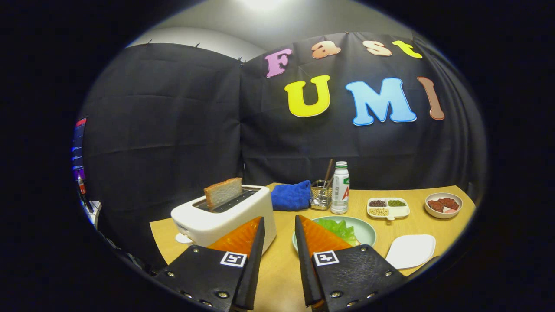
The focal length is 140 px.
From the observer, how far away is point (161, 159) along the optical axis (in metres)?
0.632

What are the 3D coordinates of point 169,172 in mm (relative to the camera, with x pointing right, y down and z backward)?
(-703, 76, -679)

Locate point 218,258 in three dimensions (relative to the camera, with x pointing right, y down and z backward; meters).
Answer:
(-0.037, 0.064, -0.057)

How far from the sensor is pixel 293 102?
852mm

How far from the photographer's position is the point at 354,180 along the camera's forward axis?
0.690 m

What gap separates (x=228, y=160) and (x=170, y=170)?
0.475 metres

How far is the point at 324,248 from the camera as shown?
0.077 m

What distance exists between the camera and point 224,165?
1.045 metres

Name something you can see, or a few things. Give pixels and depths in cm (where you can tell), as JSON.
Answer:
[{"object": "white rounded-square tray", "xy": [411, 250]}, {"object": "glossy white toaster", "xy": [208, 220], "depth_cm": 15.9}, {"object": "divided dish", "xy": [388, 208], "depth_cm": 36.3}, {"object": "small bowl", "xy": [444, 205]}, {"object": "fuzzy blue cloth", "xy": [292, 195], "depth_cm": 53.0}, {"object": "leafy greens", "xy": [340, 229], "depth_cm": 30.8}]

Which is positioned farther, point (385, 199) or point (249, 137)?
point (249, 137)

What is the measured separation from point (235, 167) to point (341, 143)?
0.837 m

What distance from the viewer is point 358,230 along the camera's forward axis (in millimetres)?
294

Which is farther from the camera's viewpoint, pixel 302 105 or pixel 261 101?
pixel 261 101

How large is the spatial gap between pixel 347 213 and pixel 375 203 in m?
0.130

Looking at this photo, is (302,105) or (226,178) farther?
(226,178)

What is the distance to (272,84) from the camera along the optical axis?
36.57 inches

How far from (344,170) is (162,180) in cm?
96.2

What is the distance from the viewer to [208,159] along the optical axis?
36.59 inches
